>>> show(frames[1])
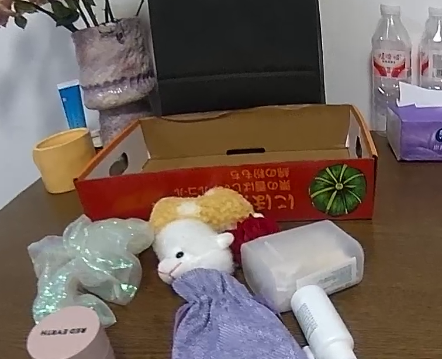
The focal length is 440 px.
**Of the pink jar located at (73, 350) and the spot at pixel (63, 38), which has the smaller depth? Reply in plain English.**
The closer one is the pink jar located at (73, 350).

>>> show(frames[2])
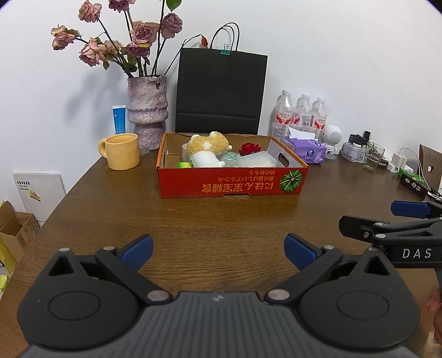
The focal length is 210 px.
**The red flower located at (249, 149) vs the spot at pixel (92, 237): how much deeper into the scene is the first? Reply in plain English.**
Roughly 9.4 inches farther from the camera.

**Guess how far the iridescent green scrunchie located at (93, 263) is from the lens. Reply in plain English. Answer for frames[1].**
It's about 14.0 inches away.

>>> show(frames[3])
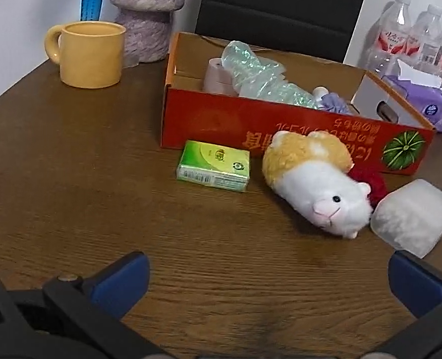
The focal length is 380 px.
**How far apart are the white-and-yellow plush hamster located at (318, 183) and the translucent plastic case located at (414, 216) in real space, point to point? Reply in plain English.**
Straight line: 3.8 inches.

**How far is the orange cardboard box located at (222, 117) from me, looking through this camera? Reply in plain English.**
15.1 inches.

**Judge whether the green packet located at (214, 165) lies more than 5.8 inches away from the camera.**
Yes.

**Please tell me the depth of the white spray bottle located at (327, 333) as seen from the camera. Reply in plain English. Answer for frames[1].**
I'd estimate 10.5 inches.

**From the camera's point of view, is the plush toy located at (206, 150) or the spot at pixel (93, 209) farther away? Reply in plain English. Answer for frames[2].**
The plush toy located at (206, 150) is further away.

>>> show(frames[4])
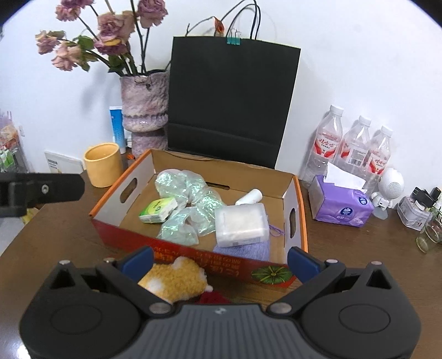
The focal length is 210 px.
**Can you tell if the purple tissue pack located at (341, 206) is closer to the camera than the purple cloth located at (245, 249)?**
No.

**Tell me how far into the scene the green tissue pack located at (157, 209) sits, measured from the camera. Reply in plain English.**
Around 13.2 inches.

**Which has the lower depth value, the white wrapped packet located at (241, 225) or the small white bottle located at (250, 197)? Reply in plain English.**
The white wrapped packet is nearer.

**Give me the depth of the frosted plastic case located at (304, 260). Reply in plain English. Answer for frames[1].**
The frosted plastic case located at (304, 260) sits about 12.9 inches away.

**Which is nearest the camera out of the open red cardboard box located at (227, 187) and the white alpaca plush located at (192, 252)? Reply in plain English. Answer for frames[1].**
The white alpaca plush is closest.

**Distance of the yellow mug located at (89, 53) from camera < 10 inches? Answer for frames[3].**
No.

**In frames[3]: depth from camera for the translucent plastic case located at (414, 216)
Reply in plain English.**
It's roughly 12.1 inches from the lens.

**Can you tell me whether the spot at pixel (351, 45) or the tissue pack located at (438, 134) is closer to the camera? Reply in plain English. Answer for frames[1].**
Looks like the tissue pack located at (438, 134).

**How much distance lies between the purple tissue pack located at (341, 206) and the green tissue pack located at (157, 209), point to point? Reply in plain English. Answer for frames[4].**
About 14.3 inches apart.

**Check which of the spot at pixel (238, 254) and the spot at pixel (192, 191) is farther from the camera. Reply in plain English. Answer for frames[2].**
The spot at pixel (192, 191) is the more distant one.

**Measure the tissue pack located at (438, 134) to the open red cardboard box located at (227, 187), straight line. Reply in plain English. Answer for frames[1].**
I'd say 12.8 inches.

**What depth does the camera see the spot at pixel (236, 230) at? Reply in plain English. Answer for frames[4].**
12.6 inches or so.

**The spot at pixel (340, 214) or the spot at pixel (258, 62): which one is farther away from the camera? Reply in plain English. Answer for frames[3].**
I think the spot at pixel (258, 62).

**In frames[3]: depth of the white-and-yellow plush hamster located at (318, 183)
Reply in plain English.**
The white-and-yellow plush hamster located at (318, 183) sits about 12.3 inches away.

